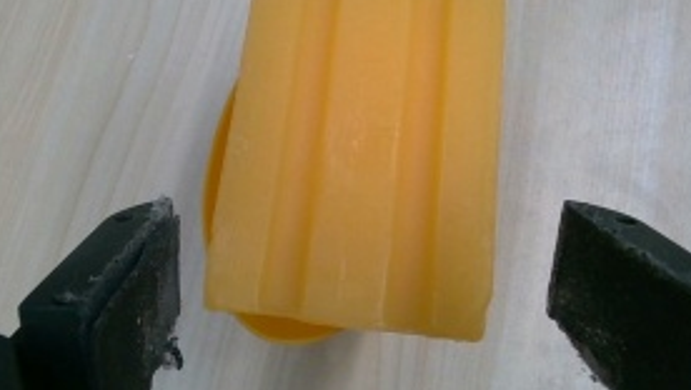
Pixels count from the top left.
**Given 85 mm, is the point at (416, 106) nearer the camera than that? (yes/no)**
no

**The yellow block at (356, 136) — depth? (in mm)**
142 mm

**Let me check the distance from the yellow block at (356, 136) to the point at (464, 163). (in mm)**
28 mm

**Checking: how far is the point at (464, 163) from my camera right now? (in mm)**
140 mm

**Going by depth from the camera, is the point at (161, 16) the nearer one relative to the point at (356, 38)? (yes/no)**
no

